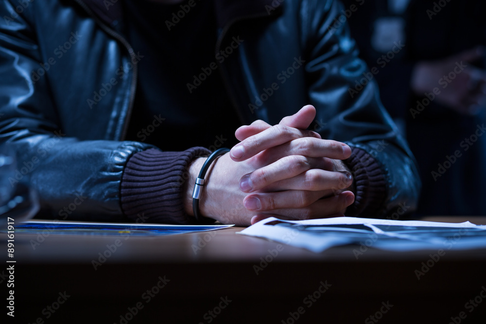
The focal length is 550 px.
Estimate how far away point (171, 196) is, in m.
0.593
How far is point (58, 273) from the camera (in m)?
0.340
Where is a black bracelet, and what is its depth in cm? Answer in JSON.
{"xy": [201, 184], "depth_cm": 59.2}
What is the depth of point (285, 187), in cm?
56.9
